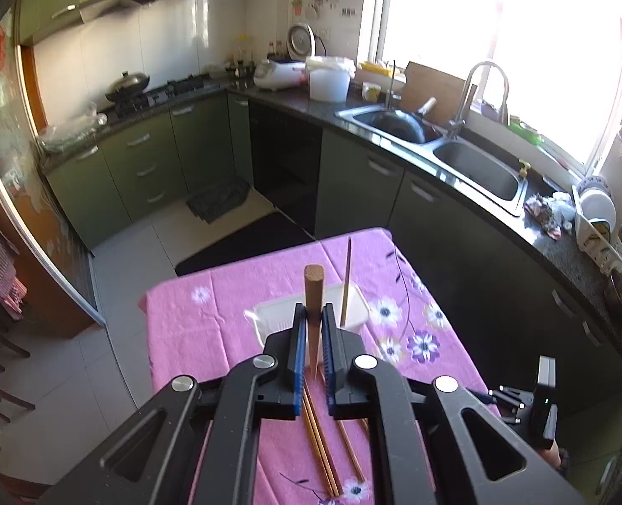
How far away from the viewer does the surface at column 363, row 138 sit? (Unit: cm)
approximately 85.5cm

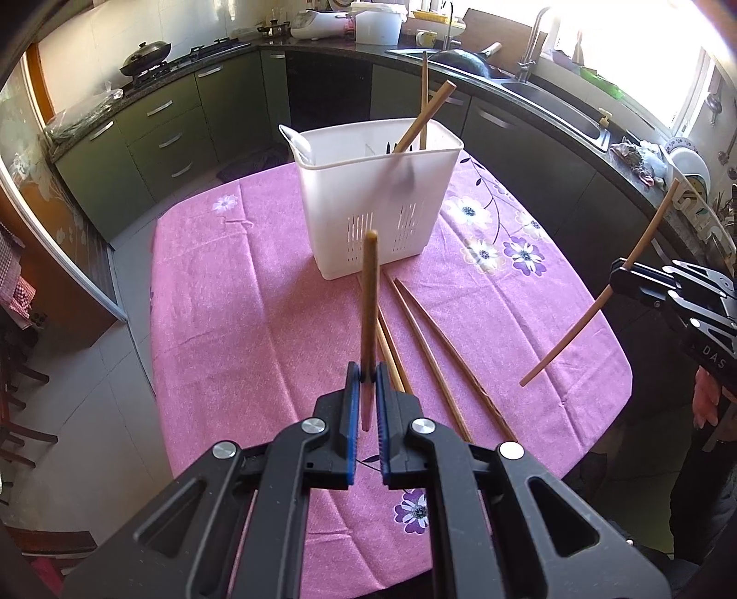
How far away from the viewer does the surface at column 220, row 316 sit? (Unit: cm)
approximately 29.8cm

